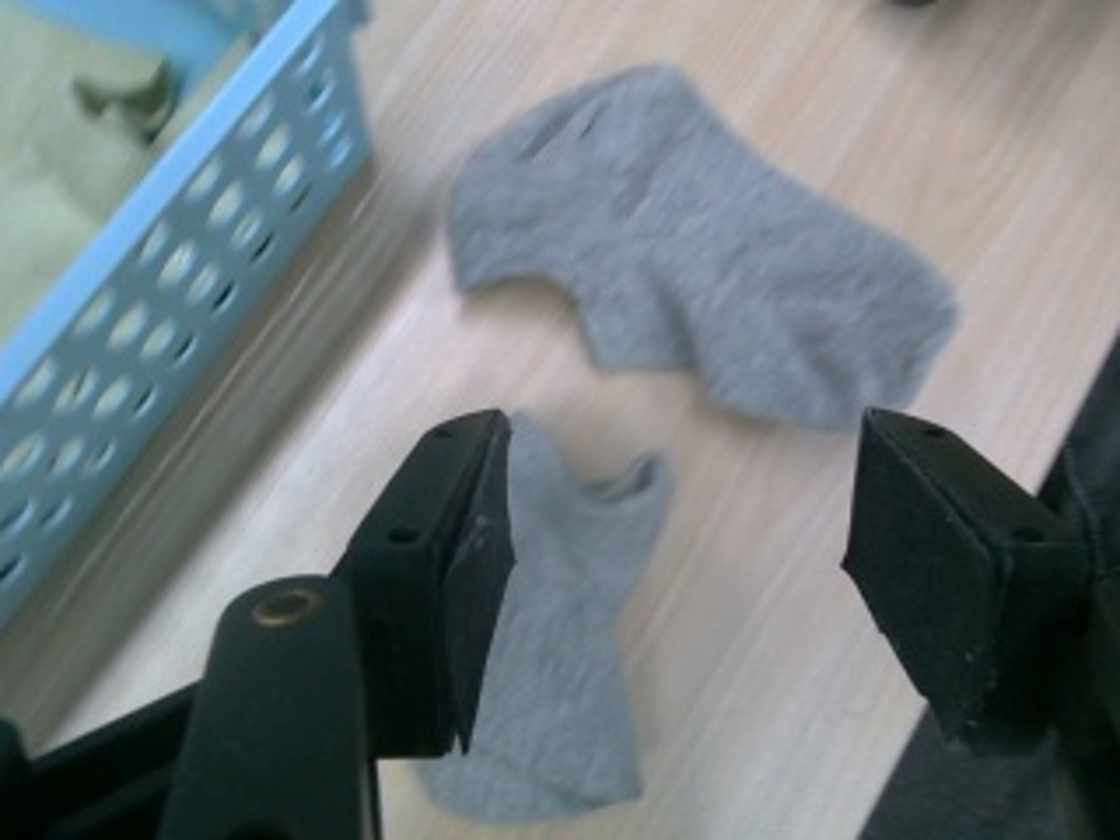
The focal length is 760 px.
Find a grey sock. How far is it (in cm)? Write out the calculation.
Location: (617, 201)
Edge pixels: (492, 136), (925, 374)
Span in the image = sqrt((925 - 492)**2 + (374 - 136)**2) = 494 px
Real span ~ 14.7 cm
Depth = focal length * real span / span in the image = 760 * 14.7 / 494 = 22.6 cm
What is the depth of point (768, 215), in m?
0.228
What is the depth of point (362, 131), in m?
0.187
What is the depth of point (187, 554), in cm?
19.2
